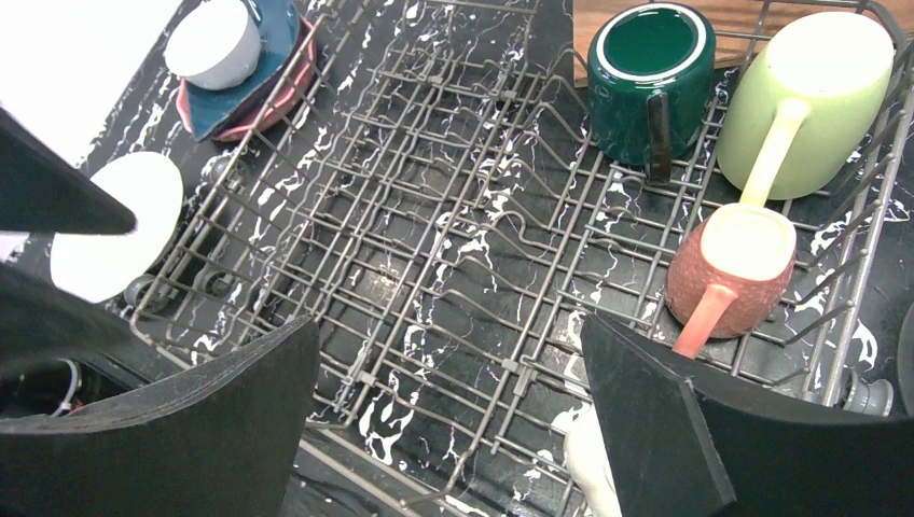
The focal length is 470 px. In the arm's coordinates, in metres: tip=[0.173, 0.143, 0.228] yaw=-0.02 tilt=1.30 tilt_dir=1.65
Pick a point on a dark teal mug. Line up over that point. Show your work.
Dark teal mug: at (652, 45)
Spot straight below the gripper: (548, 401)
Error right in the picture ~ 0.105 m
Error up in the picture ~ 0.222 m
Picture right, in the arm's axes = (cos(yaw), sin(yaw)) = (cos(-0.02), sin(-0.02)) = (1.000, -0.020)
Picture up, in the arm's axes = (-sin(yaw), cos(yaw)) = (0.020, 1.000)
Move = error right * picture right + error up * picture up = 0.105 * (1.000, -0.020) + 0.222 * (0.020, 1.000) = (0.109, 0.220) m
Goal = tip + move = (0.173, 0.143) + (0.109, 0.220) = (0.282, 0.363) m
Distance to move = sqrt(0.109**2 + 0.220**2) = 0.246 m
Lined up before the move (within 0.02 m)? 0.246 >= 0.02, so no
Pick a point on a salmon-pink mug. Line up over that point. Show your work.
Salmon-pink mug: at (731, 266)
Spot straight below the gripper: (548, 401)
Error right in the picture ~ 0.115 m
Error up in the picture ~ 0.053 m
Picture right, in the arm's axes = (cos(yaw), sin(yaw)) = (cos(-0.02), sin(-0.02)) = (1.000, -0.020)
Picture up, in the arm's axes = (-sin(yaw), cos(yaw)) = (0.020, 1.000)
Move = error right * picture right + error up * picture up = 0.115 * (1.000, -0.020) + 0.053 * (0.020, 1.000) = (0.116, 0.051) m
Goal = tip + move = (0.173, 0.143) + (0.116, 0.051) = (0.289, 0.194) m
Distance to move = sqrt(0.116**2 + 0.051**2) = 0.127 m
Lined up before the move (within 0.02 m)? 0.127 >= 0.02, so no
